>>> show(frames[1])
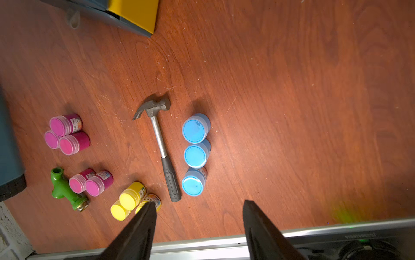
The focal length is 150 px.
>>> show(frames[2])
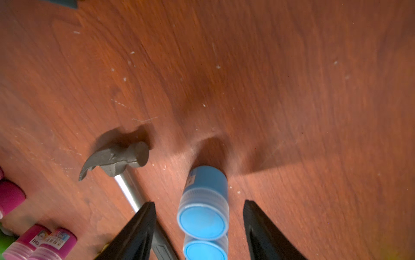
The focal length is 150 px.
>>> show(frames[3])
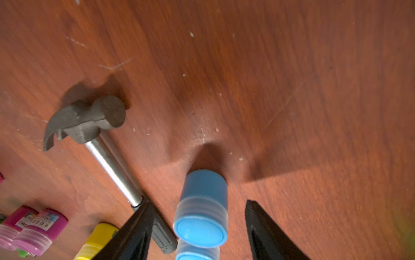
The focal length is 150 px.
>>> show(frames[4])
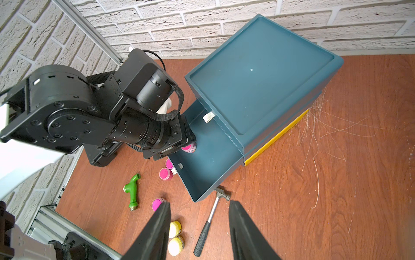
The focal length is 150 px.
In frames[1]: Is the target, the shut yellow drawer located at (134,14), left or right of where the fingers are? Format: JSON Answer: {"value": "left"}
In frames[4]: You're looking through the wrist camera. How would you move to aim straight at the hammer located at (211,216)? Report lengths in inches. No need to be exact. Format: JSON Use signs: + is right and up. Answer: {"right_in": 1, "up_in": -11}
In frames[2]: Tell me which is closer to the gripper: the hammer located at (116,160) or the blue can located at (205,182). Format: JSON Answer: {"value": "blue can"}
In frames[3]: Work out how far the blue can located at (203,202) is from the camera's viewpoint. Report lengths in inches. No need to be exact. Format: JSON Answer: {"value_in": 3}
